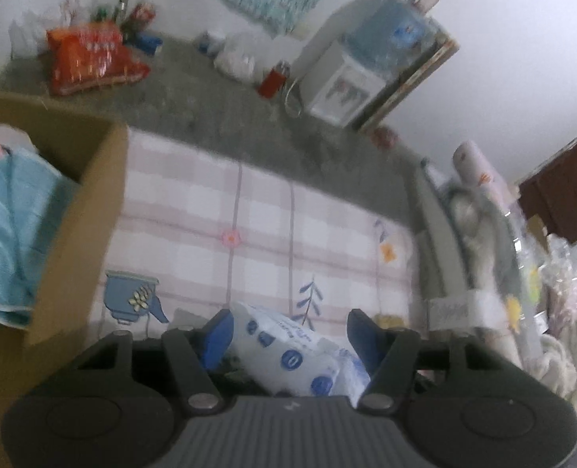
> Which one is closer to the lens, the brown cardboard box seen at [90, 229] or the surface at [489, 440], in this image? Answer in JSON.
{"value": "surface at [489, 440]"}
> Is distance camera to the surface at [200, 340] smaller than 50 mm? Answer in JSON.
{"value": false}
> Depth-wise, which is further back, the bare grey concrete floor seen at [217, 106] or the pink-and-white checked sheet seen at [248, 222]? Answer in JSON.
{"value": "bare grey concrete floor"}
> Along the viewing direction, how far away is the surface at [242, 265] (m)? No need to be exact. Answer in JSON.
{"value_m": 0.30}
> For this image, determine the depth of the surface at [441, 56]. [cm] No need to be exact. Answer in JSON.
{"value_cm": 108}
